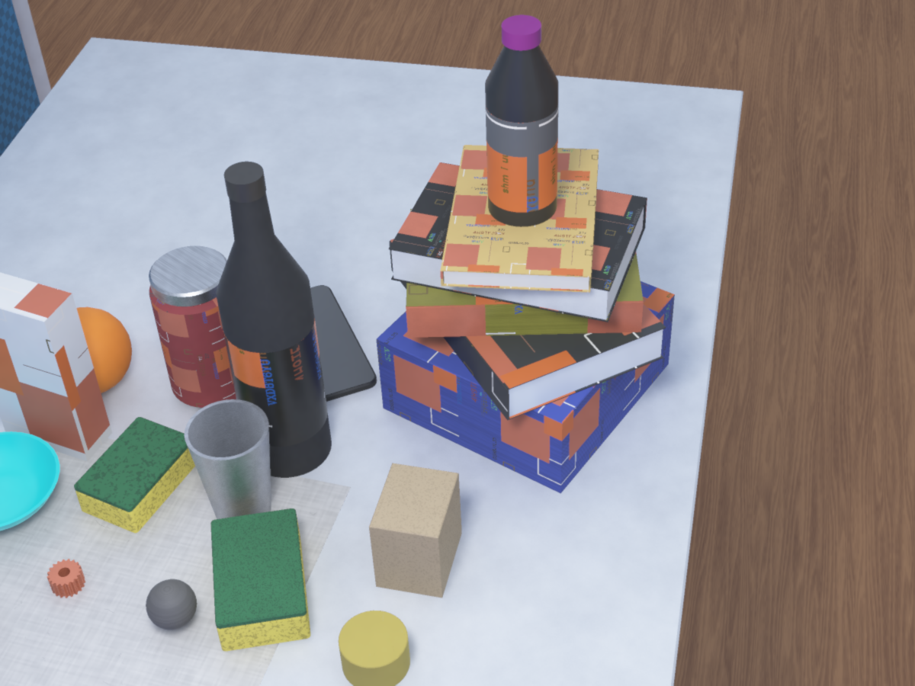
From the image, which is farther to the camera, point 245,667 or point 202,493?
point 202,493

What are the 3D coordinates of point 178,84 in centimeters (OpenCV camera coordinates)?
(-34.1, -31.6, 173.5)

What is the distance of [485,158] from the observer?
1238mm

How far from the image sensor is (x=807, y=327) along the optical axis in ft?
7.468

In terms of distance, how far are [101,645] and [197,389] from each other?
0.263 meters

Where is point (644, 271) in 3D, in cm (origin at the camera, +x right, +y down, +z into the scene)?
(19.0, -7.2, 144.1)

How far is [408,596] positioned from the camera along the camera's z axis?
3.774 ft

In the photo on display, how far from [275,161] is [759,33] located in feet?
5.368

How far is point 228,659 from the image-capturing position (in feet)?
3.645

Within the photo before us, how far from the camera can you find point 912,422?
2114mm

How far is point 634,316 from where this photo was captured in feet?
3.869

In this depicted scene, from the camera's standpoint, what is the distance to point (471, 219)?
117.5 cm

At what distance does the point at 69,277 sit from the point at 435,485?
0.538 metres

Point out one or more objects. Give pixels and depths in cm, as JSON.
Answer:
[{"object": "gear", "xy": [65, 578], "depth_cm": 115.6}, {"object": "sponge", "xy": [258, 580], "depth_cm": 112.1}]

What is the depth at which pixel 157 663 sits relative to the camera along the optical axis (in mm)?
1111

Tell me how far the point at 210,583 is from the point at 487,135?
430mm

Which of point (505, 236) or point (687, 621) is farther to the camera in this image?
point (687, 621)

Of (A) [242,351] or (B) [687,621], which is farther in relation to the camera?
(B) [687,621]
